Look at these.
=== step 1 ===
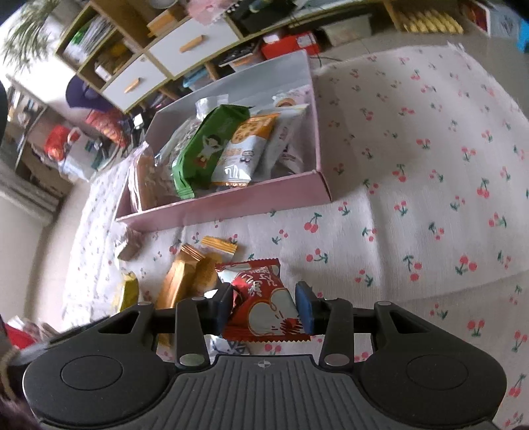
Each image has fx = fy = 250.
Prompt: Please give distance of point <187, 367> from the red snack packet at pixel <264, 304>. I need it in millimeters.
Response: about 70 millimetres

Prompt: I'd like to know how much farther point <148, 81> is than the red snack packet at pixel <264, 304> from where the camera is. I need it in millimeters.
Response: about 806 millimetres

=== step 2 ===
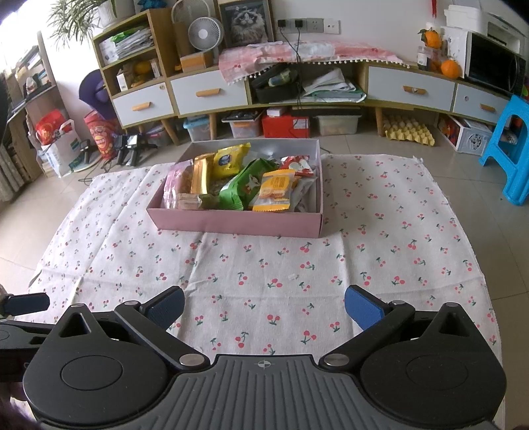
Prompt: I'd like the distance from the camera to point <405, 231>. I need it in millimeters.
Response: about 309 millimetres

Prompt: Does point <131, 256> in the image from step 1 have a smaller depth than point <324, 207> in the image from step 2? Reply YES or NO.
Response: YES

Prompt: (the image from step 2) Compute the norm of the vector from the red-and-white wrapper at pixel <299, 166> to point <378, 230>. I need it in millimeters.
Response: about 147 millimetres

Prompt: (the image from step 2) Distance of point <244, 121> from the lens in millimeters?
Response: about 1112 millimetres

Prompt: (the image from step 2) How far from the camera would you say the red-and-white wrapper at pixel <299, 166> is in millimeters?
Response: about 354 millimetres

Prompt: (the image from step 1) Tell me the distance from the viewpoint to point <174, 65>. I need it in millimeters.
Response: about 864 millimetres

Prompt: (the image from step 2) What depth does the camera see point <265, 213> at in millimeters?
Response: about 302 millimetres

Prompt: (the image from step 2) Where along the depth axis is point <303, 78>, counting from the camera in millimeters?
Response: about 1005 millimetres

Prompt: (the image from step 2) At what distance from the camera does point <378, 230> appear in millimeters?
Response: about 319 millimetres

